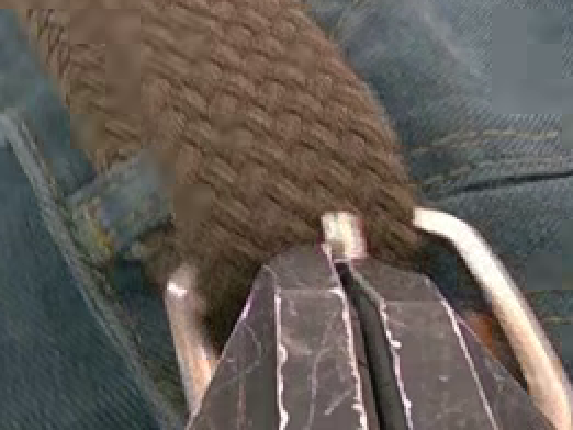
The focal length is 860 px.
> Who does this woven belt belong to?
I can't tell from the photo who owns the belt.
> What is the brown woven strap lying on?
On blue denim
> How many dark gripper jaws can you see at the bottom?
Two
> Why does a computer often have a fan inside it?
The fan moves air to carry heat away from parts such as the processor.
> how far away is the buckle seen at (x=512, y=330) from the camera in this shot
It's roughly 4.1 inches from the lens.
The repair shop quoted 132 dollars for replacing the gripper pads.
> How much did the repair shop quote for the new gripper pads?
132 dollars
